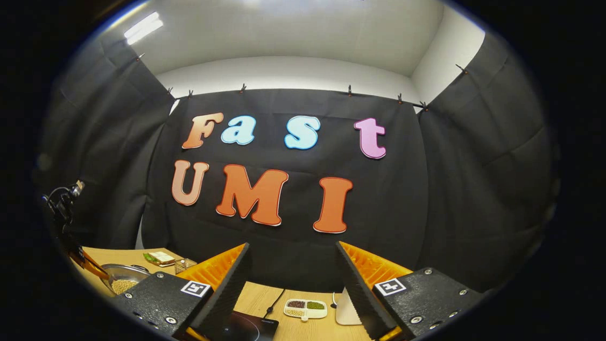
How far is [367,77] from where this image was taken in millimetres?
1433

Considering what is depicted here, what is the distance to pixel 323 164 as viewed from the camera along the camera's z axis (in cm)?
76.5

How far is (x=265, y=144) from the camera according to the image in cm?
82.9

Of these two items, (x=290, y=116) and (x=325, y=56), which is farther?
(x=325, y=56)

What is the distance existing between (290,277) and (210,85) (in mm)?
1877

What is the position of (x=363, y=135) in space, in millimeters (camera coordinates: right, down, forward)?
(284, -190, 792)

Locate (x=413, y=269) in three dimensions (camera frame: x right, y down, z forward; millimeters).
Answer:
(571, 537, 623)

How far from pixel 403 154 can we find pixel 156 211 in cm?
139.6

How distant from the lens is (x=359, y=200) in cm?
72.4

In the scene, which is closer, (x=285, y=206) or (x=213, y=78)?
(x=285, y=206)

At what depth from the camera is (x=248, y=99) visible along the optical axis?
91.9 cm

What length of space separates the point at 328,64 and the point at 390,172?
54.83 inches

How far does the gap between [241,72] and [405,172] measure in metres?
1.679

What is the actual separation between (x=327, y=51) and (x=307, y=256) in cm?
197.6

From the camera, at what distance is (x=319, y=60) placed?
4.842ft

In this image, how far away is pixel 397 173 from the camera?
2.425 ft

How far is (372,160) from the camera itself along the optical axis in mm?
762

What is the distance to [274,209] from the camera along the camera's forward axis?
74.0 cm

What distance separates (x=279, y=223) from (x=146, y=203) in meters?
0.859

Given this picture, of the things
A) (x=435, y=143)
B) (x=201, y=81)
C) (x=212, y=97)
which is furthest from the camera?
(x=201, y=81)

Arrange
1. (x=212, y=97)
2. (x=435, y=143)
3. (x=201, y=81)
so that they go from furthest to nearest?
(x=201, y=81)
(x=212, y=97)
(x=435, y=143)

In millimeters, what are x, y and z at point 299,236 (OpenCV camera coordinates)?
(-10, 314, 699)

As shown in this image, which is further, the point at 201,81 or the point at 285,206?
the point at 201,81
